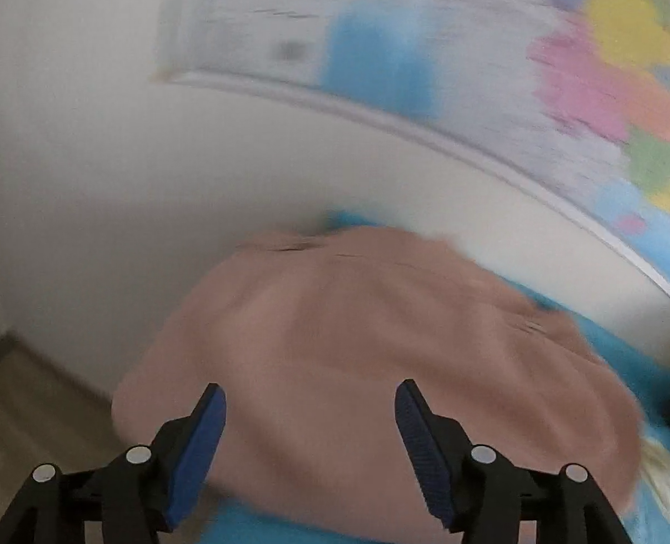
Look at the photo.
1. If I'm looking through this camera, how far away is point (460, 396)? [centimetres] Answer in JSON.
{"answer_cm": 19.1}
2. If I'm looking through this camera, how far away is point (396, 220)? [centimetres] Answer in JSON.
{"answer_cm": 34.3}
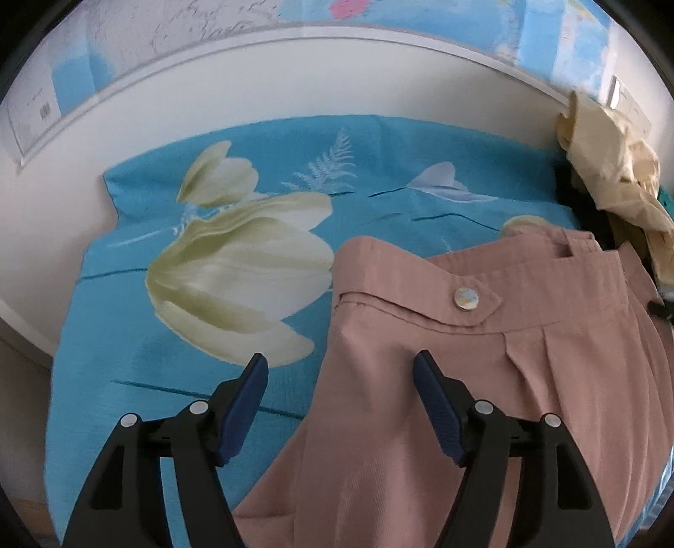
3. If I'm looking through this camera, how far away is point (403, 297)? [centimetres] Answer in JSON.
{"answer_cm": 11.9}
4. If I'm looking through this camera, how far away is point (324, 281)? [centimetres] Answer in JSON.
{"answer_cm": 16.6}
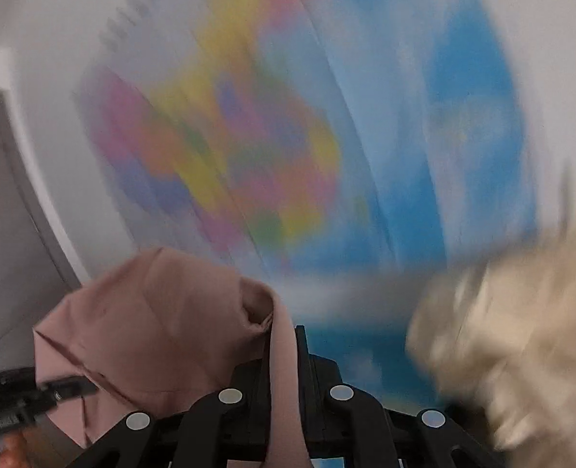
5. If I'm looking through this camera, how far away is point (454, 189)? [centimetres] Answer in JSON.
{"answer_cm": 29.1}
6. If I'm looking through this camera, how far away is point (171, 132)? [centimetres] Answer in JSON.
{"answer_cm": 48.4}
